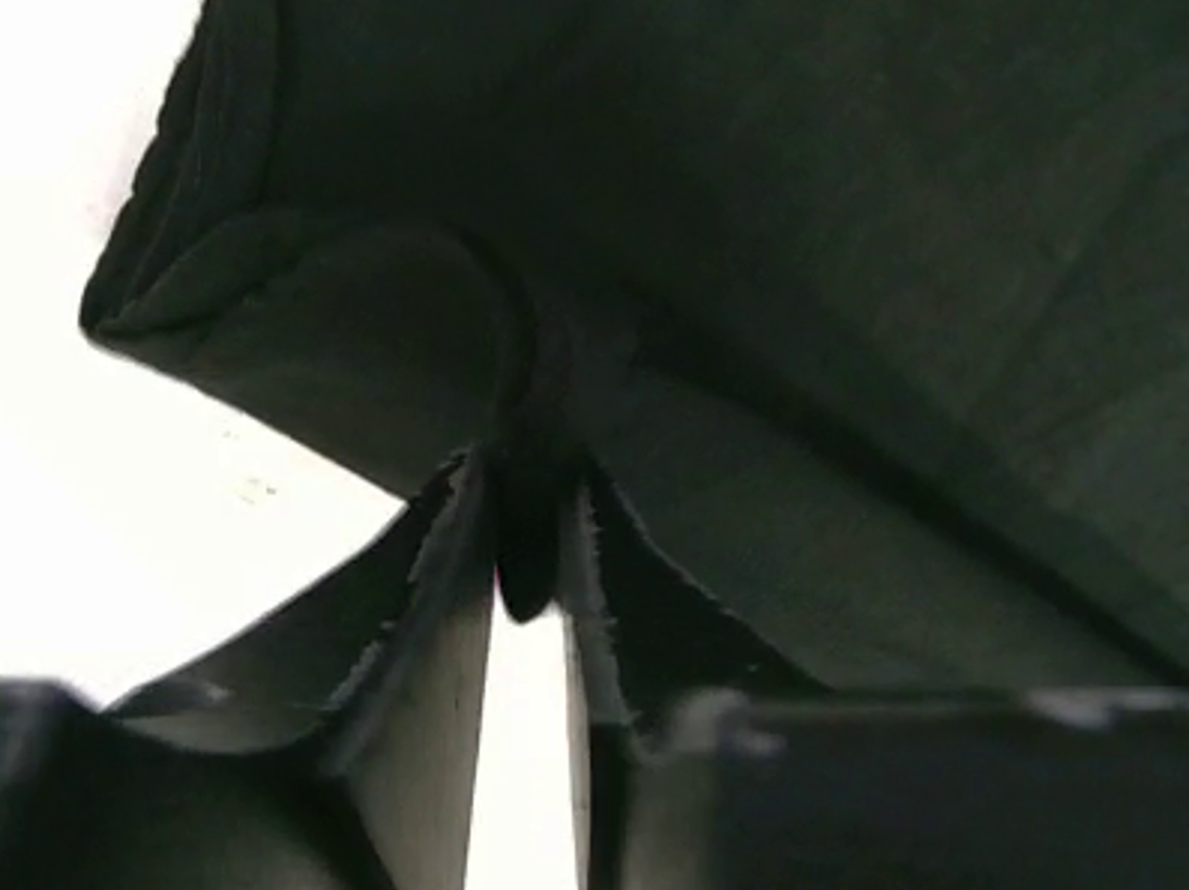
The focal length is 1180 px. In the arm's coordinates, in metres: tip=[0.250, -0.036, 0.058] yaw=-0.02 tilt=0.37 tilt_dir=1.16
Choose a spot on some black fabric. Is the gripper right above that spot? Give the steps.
Black fabric: pixel (941, 55)
Spot straight below the gripper: (504, 303)
Gap right in the image ≈ 0.066 m
Gap up in the image ≈ 0.037 m
Image right, in the arm's axes = (cos(yaw), sin(yaw)) = (cos(-0.02), sin(-0.02)) = (1.000, -0.020)
Image up, in the arm's axes = (-sin(yaw), cos(yaw)) = (0.020, 1.000)
Move = gap right × image right + gap up × image up = 0.066 × (1.000, -0.020) + 0.037 × (0.020, 1.000) = (0.067, 0.036) m
New position = tip + move = (0.250, -0.036) + (0.067, 0.036) = (0.317, 0.000) m
Distance to move = √(0.067² + 0.036²) = 0.076 m
Lined up (within 0.02 m)? 0.076 ≥ 0.02, so no
